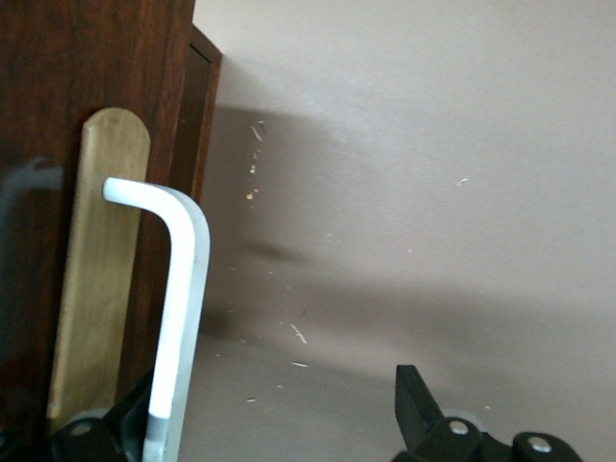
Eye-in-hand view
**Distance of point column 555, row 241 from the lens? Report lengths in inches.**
That's 9.1 inches.

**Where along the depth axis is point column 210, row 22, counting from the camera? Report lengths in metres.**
Estimated at 0.261 metres.

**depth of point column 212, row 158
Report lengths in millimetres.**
It's roughly 268 millimetres from the lens.

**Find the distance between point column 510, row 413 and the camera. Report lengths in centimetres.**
Somewhere near 24.4 centimetres.

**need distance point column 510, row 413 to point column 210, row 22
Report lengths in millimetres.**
The distance is about 336 millimetres.

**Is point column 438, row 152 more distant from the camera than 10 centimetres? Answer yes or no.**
Yes

